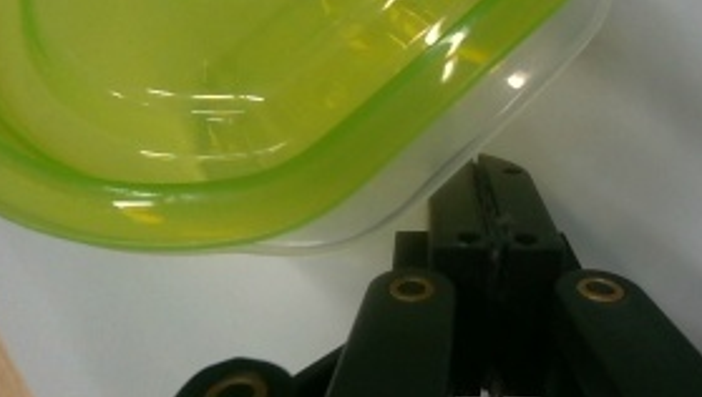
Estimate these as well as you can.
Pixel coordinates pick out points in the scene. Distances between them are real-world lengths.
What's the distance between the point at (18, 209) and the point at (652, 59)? Taking depth into account, the point at (18, 209) and the point at (652, 59) are 0.151 metres apart.
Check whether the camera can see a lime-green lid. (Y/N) Y
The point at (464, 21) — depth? The range from the camera to the point at (464, 21) is 0.121 metres.
